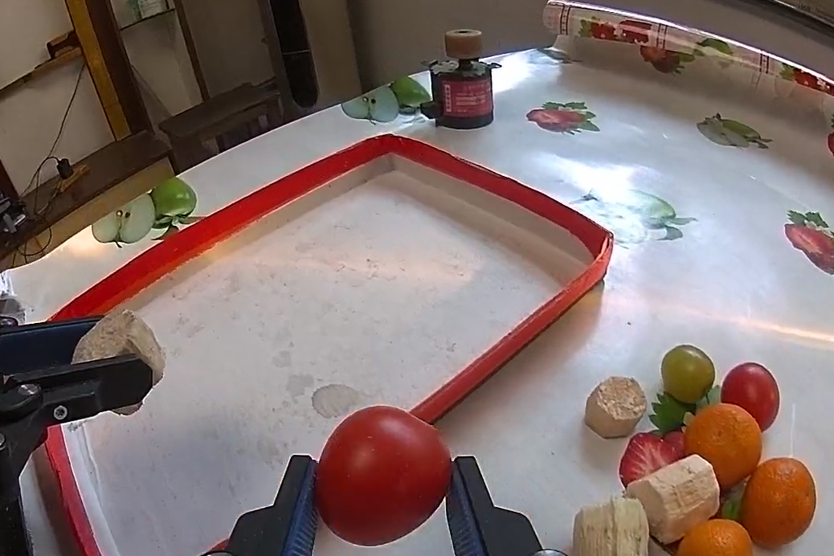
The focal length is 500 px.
First claim: the green tomato at 685,367 is closer to the camera than the small dark bottle at 462,81. Second claim: the small dark bottle at 462,81 is closer to the camera than the green tomato at 685,367. Which should be rejected, the first claim or the second claim?
=> the second claim
To widen the gap between the green tomato at 685,367 and the small dark bottle at 462,81 by moving only the green tomato at 685,367, should it be shoved right or left in the image?
=> right
For an observer way out past the red tomato at 386,465 and the green tomato at 685,367, facing the camera, which would be the foreground object, the red tomato at 386,465 or the green tomato at 685,367?
=> the green tomato
With only the camera's flash lighting them and equally reflective surfaces, which should I tell someone will look brighter, the red tomato at 386,465 or the small dark bottle at 462,81?
=> the red tomato
Project the centers of the small dark bottle at 462,81 and the green tomato at 685,367 onto the image's horizontal axis. Which end of the resulting interval, left or right, comes from the small dark bottle at 462,81?
=> left
